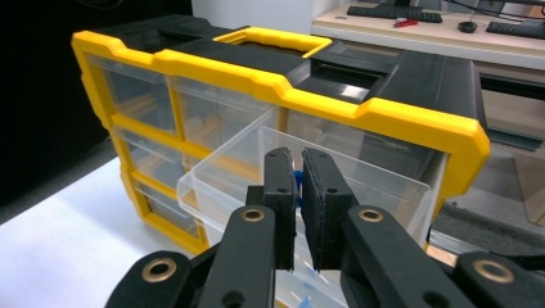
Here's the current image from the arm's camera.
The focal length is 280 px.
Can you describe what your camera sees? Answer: My black gripper is in front of a black and yellow organizer with clear drawers, one of them pulled open, with a desk holding keyboards in the background.
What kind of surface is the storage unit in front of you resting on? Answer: A plain white surface.
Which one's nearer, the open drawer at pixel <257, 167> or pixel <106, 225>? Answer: open drawer at pixel <257, 167>
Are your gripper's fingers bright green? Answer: No, they're black.
